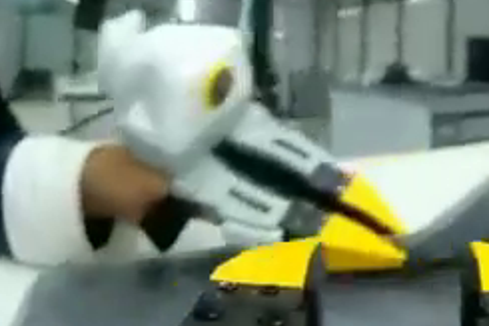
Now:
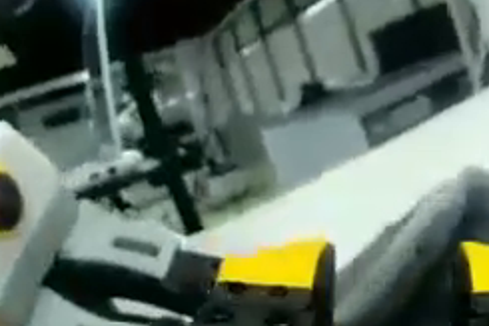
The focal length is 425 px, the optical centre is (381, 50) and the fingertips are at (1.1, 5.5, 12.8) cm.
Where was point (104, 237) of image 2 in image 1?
[266, 134]
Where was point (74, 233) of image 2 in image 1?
[242, 124]
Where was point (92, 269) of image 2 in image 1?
[252, 153]
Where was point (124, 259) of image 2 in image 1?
[280, 153]
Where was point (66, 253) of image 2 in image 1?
[233, 137]
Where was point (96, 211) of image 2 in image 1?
[262, 114]
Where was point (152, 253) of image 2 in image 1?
[303, 156]
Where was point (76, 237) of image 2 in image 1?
[243, 128]
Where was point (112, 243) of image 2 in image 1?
[272, 140]
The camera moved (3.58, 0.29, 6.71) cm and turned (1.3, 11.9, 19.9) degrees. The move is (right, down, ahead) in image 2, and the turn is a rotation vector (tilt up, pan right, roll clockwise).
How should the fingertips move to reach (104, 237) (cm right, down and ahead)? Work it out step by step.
Match in image 1: (266, 134)
Lens distortion: too large to triangulate
Estimated depth ≈ 15.0 cm
Right of the camera ≈ -12.7 cm
Down from the camera ≈ 8.5 cm
From the fingertips = (right, down, depth) - fingertips = (-12.7, 8.5, 15.0) - (1.1, 5.5, 12.8) = (-13.8, 3.0, 2.2) cm
If I closed now, would that point be between the fingertips? no
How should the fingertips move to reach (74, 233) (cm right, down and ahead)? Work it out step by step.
Match in image 1: (242, 124)
Lens distortion: too large to triangulate
Estimated depth ≈ 14.4 cm
Right of the camera ≈ -14.2 cm
Down from the camera ≈ 8.4 cm
From the fingertips = (right, down, depth) - fingertips = (-14.2, 8.4, 14.4) - (1.1, 5.5, 12.8) = (-15.3, 2.9, 1.6) cm
If I closed now, would that point be between the fingertips? no
